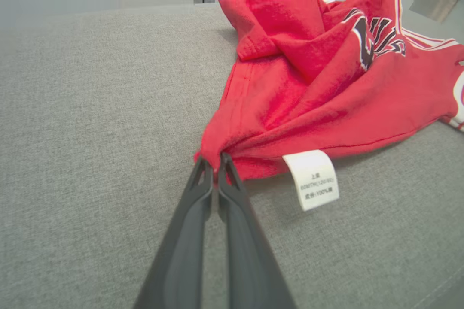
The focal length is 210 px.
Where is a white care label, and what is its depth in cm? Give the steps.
Location: (312, 179)
Edges: (304, 152), (323, 204)
Size in pixels = sqrt((323 - 304)^2 + (204 - 152)^2) = 55 px
Real size: about 3.0 cm
Distance = focal length * real size / size in pixels = 210 * 3.0 / 55 = 11.5 cm
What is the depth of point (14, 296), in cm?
10.0
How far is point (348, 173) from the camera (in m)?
0.157
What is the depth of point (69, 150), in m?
0.146
